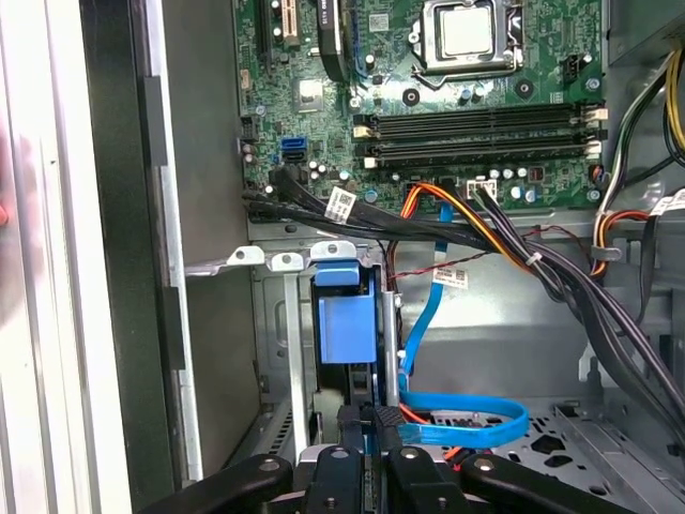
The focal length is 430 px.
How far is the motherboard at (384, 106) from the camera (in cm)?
28.9
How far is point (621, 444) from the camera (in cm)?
26.6
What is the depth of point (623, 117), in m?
0.28
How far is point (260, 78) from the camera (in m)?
0.30
